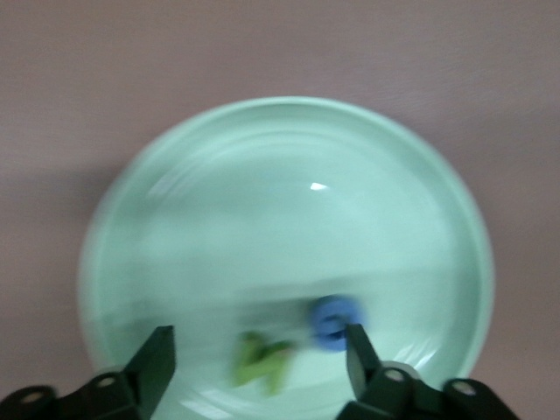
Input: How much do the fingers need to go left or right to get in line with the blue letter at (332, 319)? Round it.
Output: Right: 4cm
